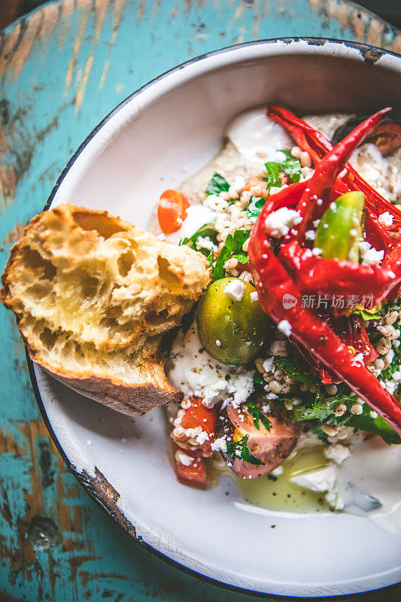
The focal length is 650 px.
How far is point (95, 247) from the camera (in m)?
0.227
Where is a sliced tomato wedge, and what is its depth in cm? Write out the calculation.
Pixel: (201, 421)
Edge pixels: (193, 396), (211, 454)
Size in pixels = sqrt((211 - 193)^2 + (454 - 396)^2) = 61 px
Actual size: about 2.5 cm
Depth = focal length * actual size / size in pixels = 650 * 2.5 / 61 = 26.6 cm
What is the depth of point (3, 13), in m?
0.315
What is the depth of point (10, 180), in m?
0.294
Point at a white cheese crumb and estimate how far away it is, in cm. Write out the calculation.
Pixel: (281, 221)
Edge pixels: (265, 229), (299, 213)
Size in pixels = sqrt((299 - 265)^2 + (229 - 213)^2) = 38 px
Actual size: about 1.3 cm
Depth = focal length * actual size / size in pixels = 650 * 1.3 / 38 = 22.2 cm
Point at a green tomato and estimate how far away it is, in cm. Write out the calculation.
Pixel: (231, 323)
Edge pixels: (220, 279), (241, 364)
Size in pixels = sqrt((241 - 220)^2 + (364 - 279)^2) = 88 px
Actual size: about 3.4 cm
Depth = focal length * actual size / size in pixels = 650 * 3.4 / 88 = 25.1 cm
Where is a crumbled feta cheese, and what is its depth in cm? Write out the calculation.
Pixel: (317, 478)
Edge pixels: (291, 481), (335, 477)
Size in pixels = sqrt((335 - 291)^2 + (481 - 477)^2) = 44 px
Actual size: about 1.9 cm
Depth = focal length * actual size / size in pixels = 650 * 1.9 / 44 = 28.1 cm
